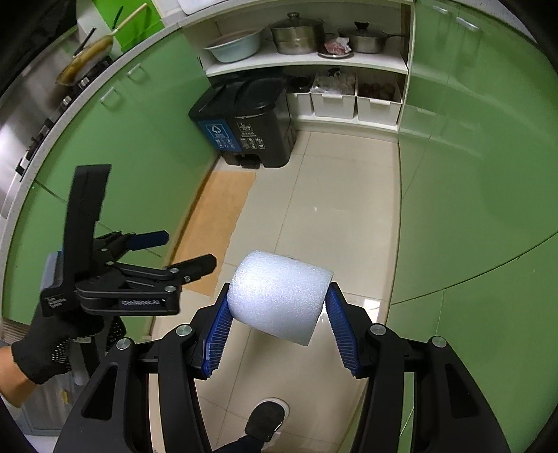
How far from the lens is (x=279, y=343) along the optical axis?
2.277 ft

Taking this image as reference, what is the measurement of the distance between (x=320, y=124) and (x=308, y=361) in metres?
1.060

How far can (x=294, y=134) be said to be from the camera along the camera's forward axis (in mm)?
986

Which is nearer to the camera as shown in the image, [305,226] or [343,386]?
[343,386]

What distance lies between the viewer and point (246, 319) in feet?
0.331

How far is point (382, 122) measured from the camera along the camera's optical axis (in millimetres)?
840

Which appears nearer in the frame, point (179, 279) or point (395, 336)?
point (395, 336)

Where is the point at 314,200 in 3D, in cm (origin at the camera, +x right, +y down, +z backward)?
(13.6, -15.2, -87.6)

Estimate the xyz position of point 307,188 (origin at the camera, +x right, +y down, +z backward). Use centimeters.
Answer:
(11.4, -20.9, -90.5)

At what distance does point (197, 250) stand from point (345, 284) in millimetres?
642

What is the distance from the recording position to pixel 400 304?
0.522 metres

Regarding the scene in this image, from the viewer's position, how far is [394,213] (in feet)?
2.541

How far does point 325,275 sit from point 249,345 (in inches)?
28.79

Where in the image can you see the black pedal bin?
(251, 118)

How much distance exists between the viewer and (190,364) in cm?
6.1

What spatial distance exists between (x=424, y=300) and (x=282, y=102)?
823mm

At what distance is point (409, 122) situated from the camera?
61.9cm

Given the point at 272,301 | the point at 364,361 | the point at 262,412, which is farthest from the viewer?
the point at 262,412

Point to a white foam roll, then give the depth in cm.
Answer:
[279, 294], 9.7 cm
